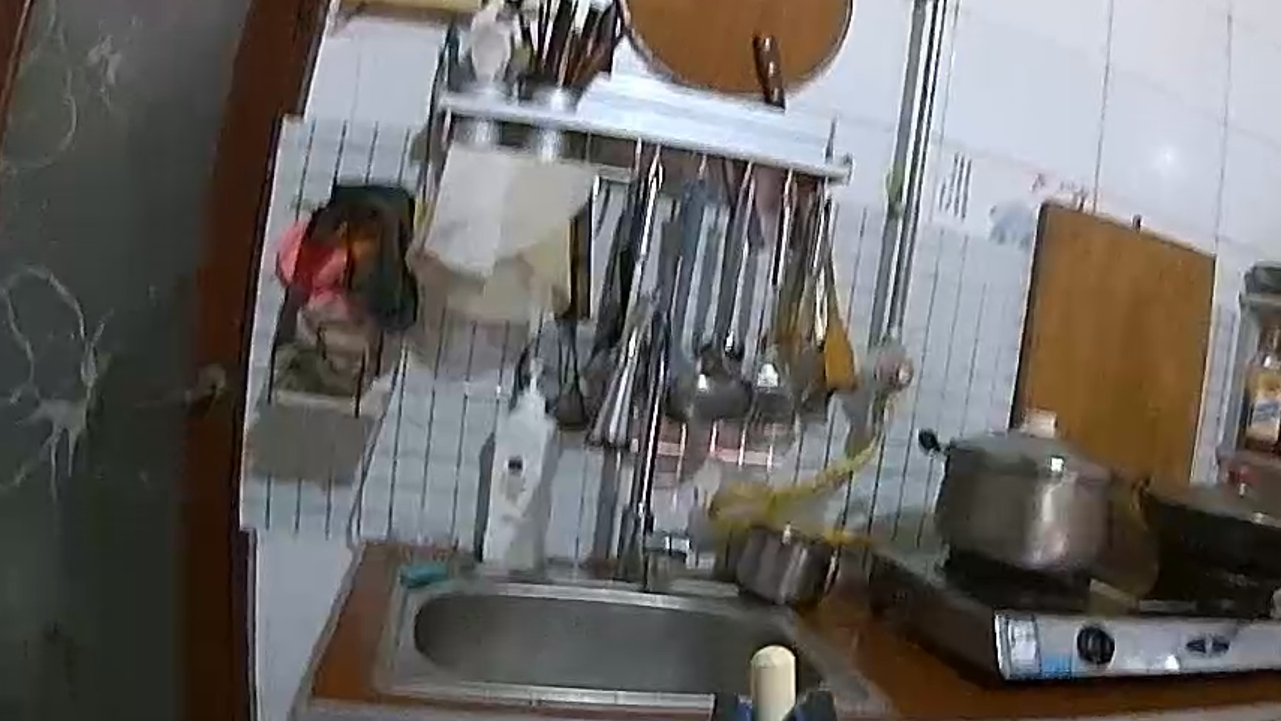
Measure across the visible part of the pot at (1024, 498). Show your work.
Actual size: about 24.0 cm
Opposite edges: (935, 512), (1113, 483)
Size in pixels = sqrt((1113 - 935)^2 + (512 - 483)^2) = 180 px
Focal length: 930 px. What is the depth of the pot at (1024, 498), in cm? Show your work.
Depth = focal length * actual size / size in pixels = 930 * 24.0 / 180 = 124.0 cm
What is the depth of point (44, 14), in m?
0.940
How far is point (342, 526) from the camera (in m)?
1.232
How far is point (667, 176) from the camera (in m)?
1.233
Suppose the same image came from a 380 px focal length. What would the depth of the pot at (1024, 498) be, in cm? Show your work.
Depth = focal length * actual size / size in pixels = 380 * 24.0 / 180 = 50.7 cm
